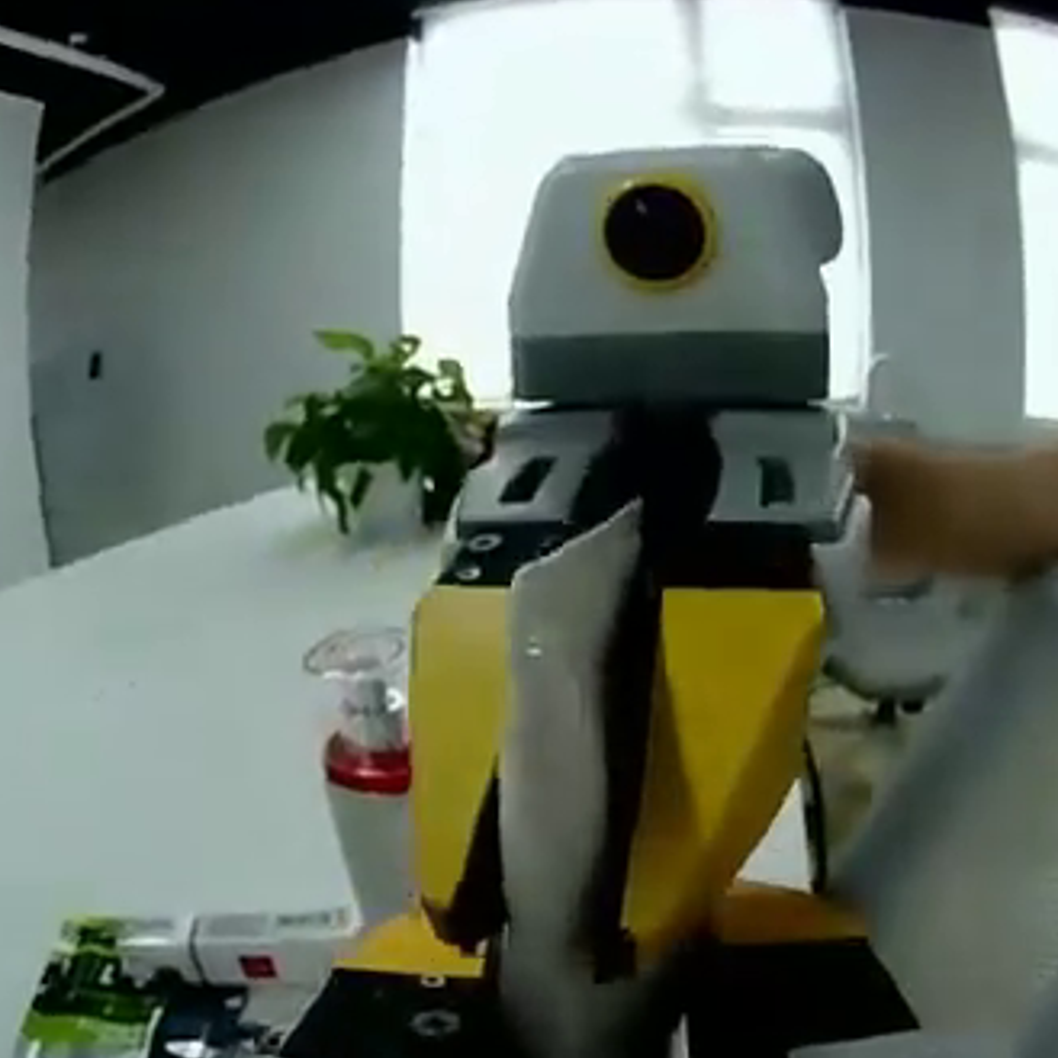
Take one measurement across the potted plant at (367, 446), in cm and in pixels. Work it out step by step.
True size ≈ 28.2 cm
Opposite edges: (331, 509), (417, 361)
Apparent size = sqrt((417 - 331)^2 + (509 - 361)^2) = 171 px
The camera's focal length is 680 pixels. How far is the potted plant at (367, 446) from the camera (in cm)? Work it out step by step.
Depth = focal length * true size / apparent size = 680 * 28.2 / 171 = 112.1 cm
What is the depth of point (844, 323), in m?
2.258
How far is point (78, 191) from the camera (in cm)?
246.2
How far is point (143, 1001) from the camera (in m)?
0.219
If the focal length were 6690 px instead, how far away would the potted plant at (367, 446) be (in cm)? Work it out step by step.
Depth = focal length * true size / apparent size = 6690 * 28.2 / 171 = 1103.3 cm
